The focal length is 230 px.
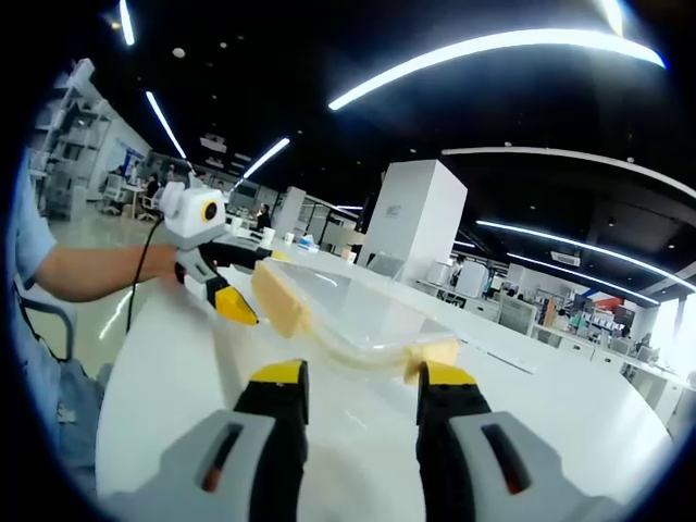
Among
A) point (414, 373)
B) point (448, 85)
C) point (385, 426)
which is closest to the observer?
point (414, 373)

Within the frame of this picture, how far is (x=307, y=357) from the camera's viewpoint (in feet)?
0.737

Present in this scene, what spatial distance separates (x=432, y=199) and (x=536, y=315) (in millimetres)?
2165

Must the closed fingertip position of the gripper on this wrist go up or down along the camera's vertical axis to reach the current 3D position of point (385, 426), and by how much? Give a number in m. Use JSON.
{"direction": "down", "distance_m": 0.072}

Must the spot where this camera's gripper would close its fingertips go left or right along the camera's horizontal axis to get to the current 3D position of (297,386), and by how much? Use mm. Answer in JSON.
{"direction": "left", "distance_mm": 37}

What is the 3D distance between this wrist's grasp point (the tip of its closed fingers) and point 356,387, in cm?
9.3

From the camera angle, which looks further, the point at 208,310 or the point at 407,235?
the point at 407,235

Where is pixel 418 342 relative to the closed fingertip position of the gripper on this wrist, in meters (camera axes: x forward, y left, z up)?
(0.001, -0.023, 0.009)

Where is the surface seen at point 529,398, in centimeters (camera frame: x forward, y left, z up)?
(22.1, -24.4, -19.6)

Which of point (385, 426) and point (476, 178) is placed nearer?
point (385, 426)

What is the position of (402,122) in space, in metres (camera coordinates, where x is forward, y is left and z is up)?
(2.760, -0.594, 2.010)

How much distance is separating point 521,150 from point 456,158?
1172 mm

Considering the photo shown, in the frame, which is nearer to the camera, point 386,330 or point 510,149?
point 386,330

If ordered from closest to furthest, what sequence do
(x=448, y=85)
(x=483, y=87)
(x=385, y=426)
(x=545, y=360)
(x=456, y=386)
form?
(x=456, y=386)
(x=385, y=426)
(x=545, y=360)
(x=483, y=87)
(x=448, y=85)

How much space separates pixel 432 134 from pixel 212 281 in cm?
342.8

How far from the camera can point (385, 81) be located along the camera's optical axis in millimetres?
1749

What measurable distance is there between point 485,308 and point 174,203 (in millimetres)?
2606

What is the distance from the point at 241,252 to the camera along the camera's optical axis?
0.888ft

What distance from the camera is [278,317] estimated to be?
143mm

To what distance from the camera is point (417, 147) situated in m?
3.248

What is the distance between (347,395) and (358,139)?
4058 millimetres

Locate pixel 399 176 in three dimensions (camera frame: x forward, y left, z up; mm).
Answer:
(3612, -649, 1466)

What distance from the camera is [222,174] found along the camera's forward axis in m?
5.281

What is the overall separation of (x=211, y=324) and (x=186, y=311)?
3.9cm

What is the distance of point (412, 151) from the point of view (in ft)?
11.184

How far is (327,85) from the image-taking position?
2.354 metres

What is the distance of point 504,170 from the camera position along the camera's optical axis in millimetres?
2798
